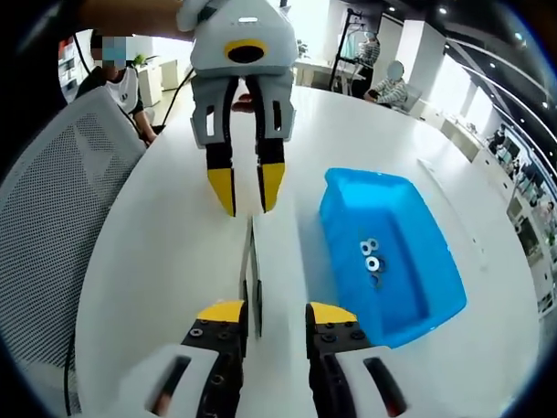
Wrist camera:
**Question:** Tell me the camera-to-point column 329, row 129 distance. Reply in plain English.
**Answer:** The depth is 14.7 in.

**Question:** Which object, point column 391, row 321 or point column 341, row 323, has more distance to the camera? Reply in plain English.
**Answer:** That would be point column 391, row 321.

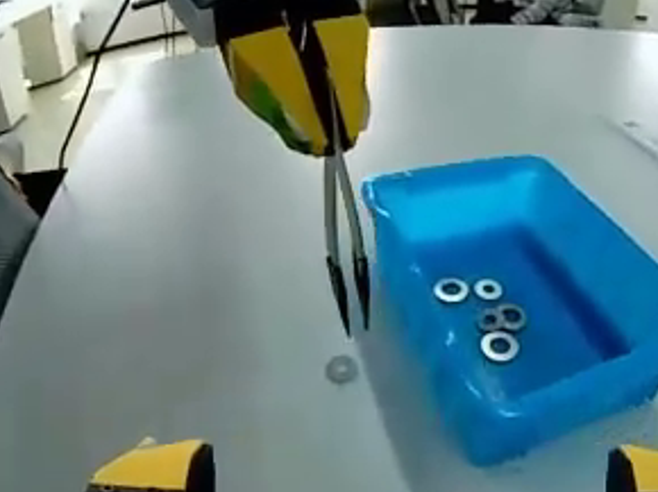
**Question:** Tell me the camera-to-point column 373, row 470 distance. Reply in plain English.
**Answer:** The depth is 7.4 in.

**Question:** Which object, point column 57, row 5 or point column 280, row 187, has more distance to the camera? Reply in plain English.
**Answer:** That would be point column 57, row 5.

